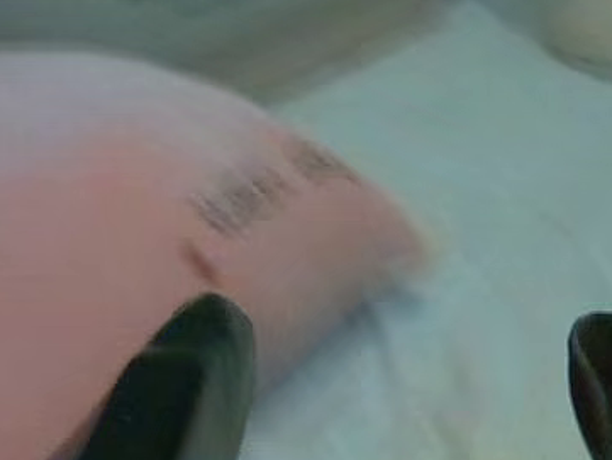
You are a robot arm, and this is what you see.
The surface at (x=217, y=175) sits 291 mm from the camera.
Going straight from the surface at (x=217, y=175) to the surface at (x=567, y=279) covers 272 mm.
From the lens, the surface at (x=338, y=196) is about 337 mm away.
